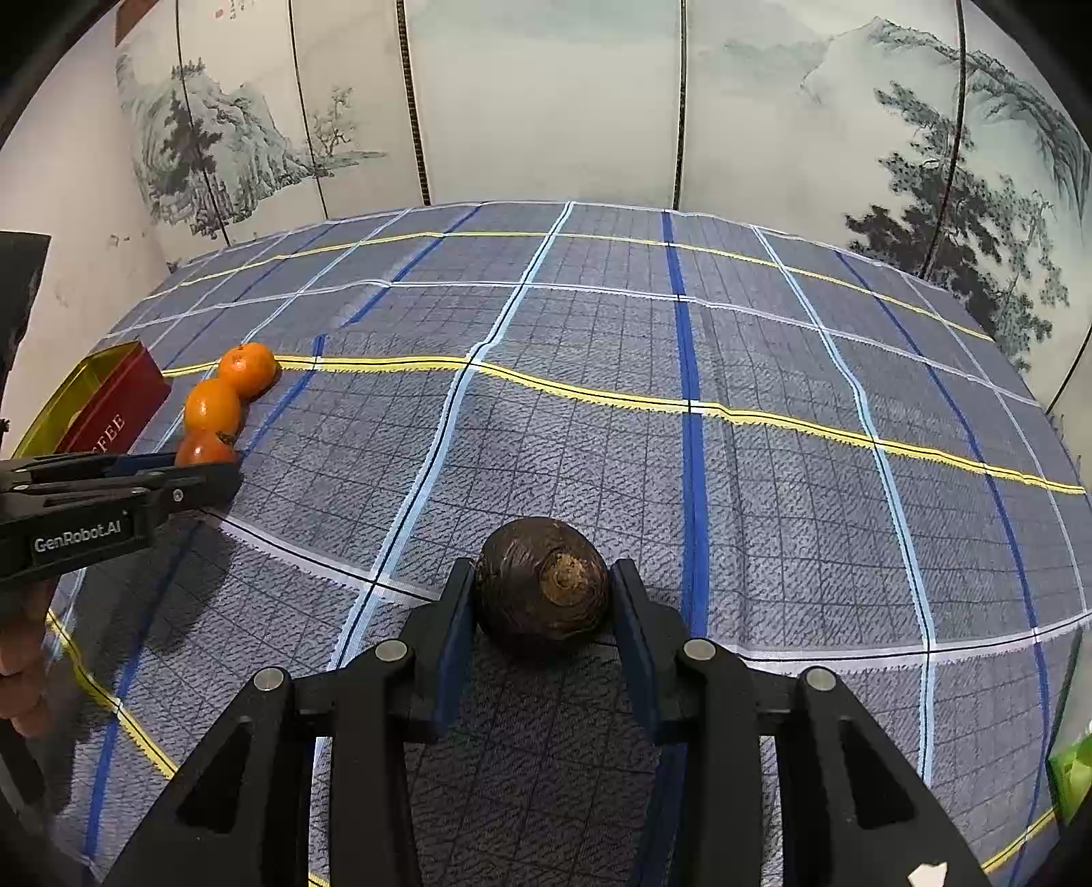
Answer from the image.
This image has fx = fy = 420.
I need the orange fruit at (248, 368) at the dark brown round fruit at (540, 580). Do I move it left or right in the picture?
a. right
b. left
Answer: a.
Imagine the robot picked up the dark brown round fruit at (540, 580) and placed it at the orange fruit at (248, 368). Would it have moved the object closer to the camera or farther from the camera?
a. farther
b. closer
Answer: a.
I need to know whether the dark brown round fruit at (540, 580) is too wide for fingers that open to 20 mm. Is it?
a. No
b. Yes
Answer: b.
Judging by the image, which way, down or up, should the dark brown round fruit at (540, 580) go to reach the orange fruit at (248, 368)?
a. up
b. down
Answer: a.
